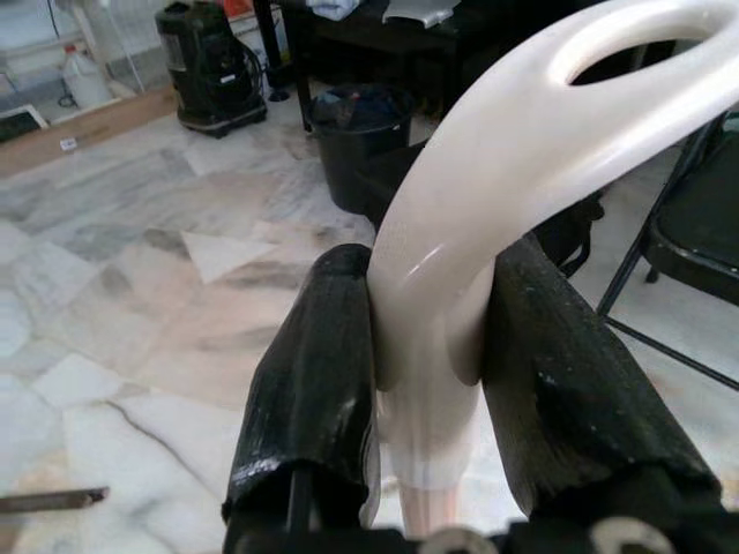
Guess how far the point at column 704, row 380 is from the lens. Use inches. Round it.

32 in

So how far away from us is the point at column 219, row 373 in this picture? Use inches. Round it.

37 in

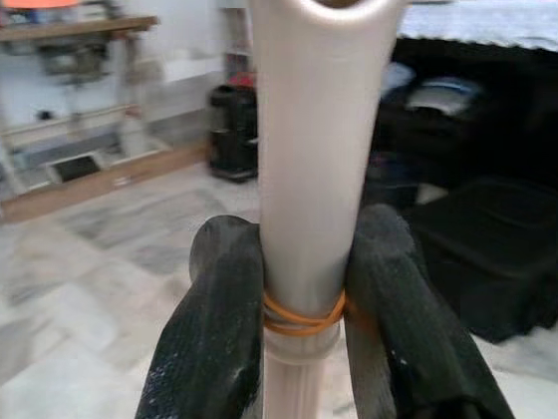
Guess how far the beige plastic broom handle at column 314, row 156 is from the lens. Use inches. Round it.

3 in

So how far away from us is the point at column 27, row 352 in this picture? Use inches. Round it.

40 in

